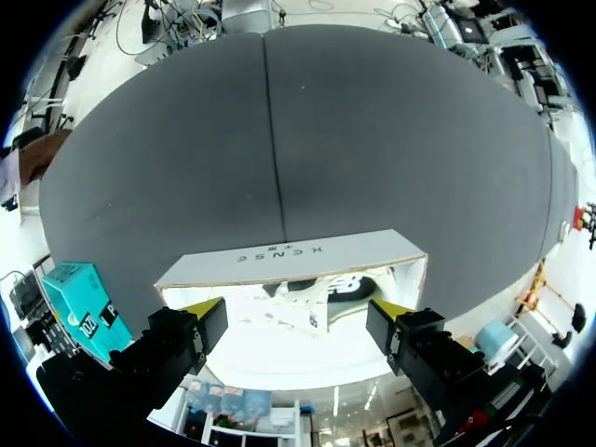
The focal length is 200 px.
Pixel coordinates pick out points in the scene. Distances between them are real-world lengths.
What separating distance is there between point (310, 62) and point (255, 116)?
0.409 feet

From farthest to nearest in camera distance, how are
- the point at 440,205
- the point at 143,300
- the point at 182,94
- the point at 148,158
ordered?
1. the point at 143,300
2. the point at 440,205
3. the point at 148,158
4. the point at 182,94

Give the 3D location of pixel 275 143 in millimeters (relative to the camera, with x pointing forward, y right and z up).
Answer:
(262, -34, 121)

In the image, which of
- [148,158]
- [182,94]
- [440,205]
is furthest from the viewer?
[440,205]

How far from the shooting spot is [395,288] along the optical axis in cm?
22.4

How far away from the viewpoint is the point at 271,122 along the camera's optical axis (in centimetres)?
25.2

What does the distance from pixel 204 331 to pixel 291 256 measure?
19.1 centimetres

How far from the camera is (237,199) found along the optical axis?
0.286 meters

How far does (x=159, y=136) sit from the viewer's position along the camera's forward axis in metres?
0.247

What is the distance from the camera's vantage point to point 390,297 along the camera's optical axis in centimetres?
22.7

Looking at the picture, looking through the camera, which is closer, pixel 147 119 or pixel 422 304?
pixel 147 119

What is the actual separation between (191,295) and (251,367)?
0.740ft

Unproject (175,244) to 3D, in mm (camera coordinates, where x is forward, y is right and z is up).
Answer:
(307, -224, -29)

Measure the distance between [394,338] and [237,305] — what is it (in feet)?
0.878

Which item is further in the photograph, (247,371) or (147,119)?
(247,371)

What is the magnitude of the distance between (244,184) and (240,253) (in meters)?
0.104

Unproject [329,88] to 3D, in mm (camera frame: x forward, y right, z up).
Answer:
(236, 45, 207)

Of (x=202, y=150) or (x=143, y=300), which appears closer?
(x=202, y=150)

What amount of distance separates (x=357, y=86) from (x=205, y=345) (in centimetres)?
34.4

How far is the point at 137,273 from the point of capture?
0.328m

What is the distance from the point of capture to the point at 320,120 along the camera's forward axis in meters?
0.253

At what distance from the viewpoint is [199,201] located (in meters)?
0.285

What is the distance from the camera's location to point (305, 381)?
0.316m
